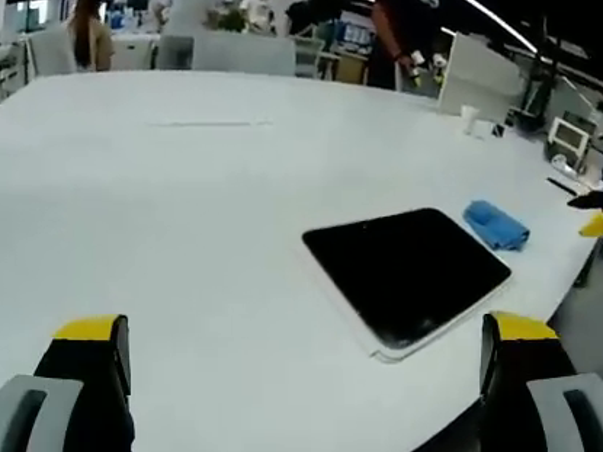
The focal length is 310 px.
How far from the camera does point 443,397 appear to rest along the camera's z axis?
0.200 meters

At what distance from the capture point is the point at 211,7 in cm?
235.6

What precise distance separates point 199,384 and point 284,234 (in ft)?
0.634

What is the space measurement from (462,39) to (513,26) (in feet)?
12.554

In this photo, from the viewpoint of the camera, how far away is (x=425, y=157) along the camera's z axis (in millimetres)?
671

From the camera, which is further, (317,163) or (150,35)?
(150,35)

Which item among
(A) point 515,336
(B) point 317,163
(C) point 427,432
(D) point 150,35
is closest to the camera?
(A) point 515,336

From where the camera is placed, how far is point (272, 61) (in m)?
1.243

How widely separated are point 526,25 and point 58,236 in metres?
5.499

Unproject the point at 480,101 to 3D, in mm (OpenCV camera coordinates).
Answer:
(984, -660, 1377)

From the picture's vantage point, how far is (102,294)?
22.1cm

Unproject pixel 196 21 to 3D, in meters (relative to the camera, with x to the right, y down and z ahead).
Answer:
(-1.002, -1.919, 2.324)

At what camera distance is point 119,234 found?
285mm

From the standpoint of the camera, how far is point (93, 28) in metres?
1.498

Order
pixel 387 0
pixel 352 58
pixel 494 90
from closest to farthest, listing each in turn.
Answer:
1. pixel 494 90
2. pixel 387 0
3. pixel 352 58

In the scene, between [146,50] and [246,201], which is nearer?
[246,201]

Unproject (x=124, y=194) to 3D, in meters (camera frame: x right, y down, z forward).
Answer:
(-0.225, -0.036, 0.344)

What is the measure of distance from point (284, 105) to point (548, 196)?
807 millimetres

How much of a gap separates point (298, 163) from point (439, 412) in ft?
1.377

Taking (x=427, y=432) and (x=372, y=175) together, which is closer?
(x=427, y=432)

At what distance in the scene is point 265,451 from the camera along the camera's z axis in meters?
0.155

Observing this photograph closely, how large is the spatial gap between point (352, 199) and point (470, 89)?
134.0 cm

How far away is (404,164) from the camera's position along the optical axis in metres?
0.597
